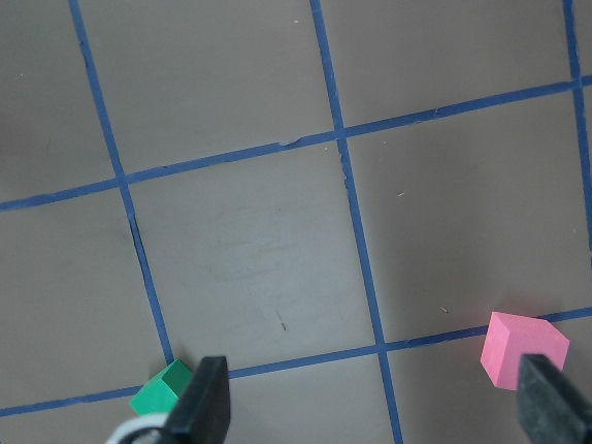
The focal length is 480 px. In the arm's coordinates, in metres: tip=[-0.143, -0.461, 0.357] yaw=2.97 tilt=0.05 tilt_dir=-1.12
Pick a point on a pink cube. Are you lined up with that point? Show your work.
Pink cube: pixel (514, 336)
Spot straight below the gripper: (367, 227)
Error right in the image ≈ 0.139 m
Error up in the image ≈ -0.097 m
Image right, in the arm's axes = (cos(yaw), sin(yaw)) = (cos(2.97), sin(2.97)) = (-0.985, 0.171)
Image up, in the arm's axes = (-sin(yaw), cos(yaw)) = (-0.171, -0.985)
Move = error right × image right + error up × image up = 0.139 × (-0.985, 0.171) + (-0.097) × (-0.171, -0.985) = (-0.120, 0.119) m
Target = tip + move = (-0.143, -0.461) + (-0.120, 0.119) = (-0.263, -0.342) m
Length of the move = √((-0.120)² + 0.119²) = 0.169 m
Lined up (within 0.02 m)? 0.169 ≥ 0.02, so no
